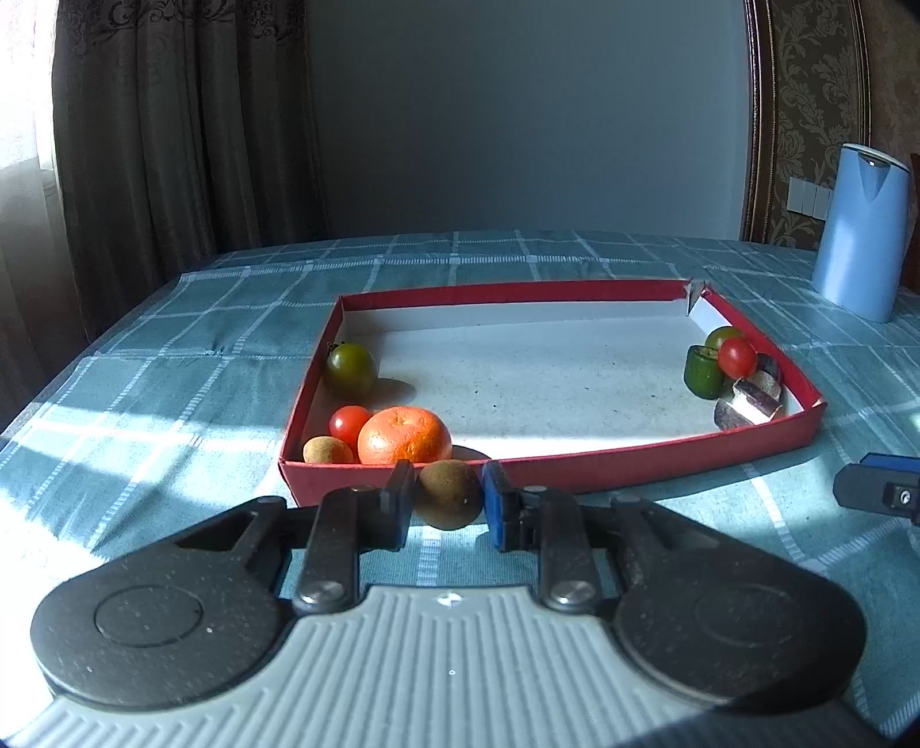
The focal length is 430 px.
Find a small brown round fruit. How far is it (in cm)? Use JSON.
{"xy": [448, 502], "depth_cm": 12.5}
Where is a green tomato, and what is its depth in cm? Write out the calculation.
Pixel: (351, 369)
Edges: (339, 395), (363, 346)
Size in the image = √((363 - 339)² + (395 - 346)²) = 55 px
Real size ≈ 3.3 cm
Distance = focal length · real size / size in the image = 430 · 3.3 / 55 = 25.8 cm
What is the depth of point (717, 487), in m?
0.188
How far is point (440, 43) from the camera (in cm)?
93.1
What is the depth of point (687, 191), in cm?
94.7
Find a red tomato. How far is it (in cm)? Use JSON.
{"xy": [347, 423], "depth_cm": 21.4}
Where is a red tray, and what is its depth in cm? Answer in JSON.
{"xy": [576, 469], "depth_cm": 18.2}
